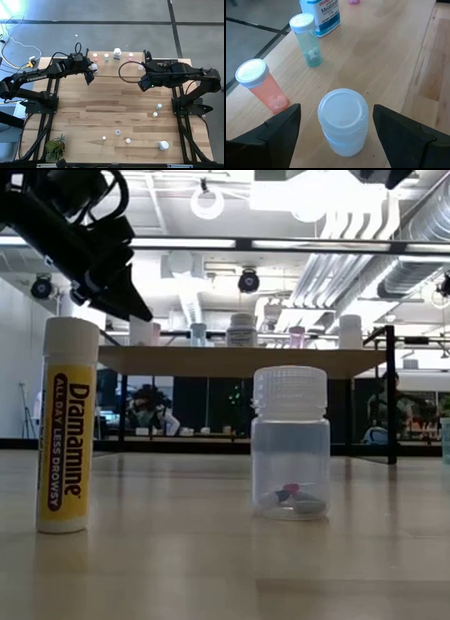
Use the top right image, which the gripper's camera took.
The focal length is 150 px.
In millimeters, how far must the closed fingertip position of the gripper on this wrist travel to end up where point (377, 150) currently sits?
55

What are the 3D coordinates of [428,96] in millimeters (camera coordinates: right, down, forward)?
(184, 25, 321)

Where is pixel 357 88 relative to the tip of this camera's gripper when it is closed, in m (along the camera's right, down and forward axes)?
(0.020, -0.015, 0.062)

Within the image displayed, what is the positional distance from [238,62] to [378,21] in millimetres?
1952

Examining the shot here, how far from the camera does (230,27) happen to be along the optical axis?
2210 millimetres

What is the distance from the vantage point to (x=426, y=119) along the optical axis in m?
0.293

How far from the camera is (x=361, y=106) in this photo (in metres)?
0.093

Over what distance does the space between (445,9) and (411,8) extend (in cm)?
33.4

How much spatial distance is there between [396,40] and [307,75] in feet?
0.420

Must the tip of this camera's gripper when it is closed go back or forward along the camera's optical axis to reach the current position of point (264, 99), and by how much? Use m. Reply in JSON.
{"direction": "forward", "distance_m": 0.028}

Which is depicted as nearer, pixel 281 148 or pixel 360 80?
pixel 281 148

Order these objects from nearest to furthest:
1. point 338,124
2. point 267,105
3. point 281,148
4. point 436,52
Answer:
1. point 281,148
2. point 338,124
3. point 267,105
4. point 436,52

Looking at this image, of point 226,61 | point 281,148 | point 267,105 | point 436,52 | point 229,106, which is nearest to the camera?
point 281,148

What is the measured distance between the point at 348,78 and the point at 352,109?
9.1 centimetres

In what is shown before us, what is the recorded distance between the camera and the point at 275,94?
0.469ft

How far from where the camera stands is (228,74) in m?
1.617

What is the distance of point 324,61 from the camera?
0.201 metres

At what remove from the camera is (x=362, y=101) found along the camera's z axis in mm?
95

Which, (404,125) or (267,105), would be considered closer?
(404,125)

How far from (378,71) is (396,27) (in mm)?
87

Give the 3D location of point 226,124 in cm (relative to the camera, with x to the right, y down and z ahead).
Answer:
(-12.6, 4.6, 15.9)

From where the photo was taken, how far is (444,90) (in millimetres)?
325

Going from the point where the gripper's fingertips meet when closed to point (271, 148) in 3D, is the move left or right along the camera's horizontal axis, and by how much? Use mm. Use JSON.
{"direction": "left", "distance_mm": 28}

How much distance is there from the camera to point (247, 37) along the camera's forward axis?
1995mm

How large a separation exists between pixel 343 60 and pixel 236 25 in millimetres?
2706

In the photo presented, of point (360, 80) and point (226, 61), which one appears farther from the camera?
point (226, 61)

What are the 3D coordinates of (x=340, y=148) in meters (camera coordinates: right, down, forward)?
(0.001, 0.049, 0.113)
